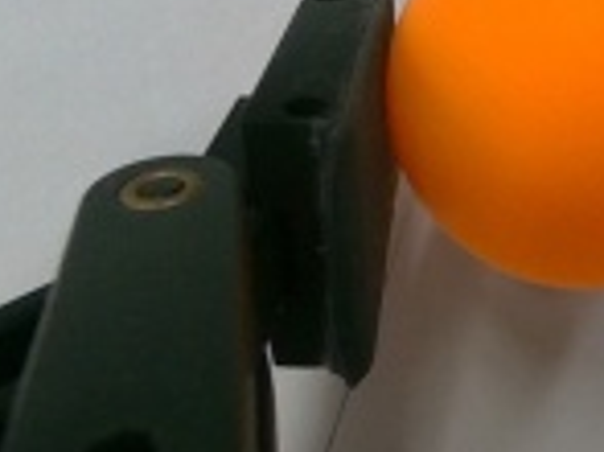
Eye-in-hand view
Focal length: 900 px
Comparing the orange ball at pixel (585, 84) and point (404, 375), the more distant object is point (404, 375).
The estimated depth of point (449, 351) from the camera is 4.6 inches.
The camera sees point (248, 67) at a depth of 5.0 inches.
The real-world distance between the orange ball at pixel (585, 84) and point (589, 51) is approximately 0.1 inches.
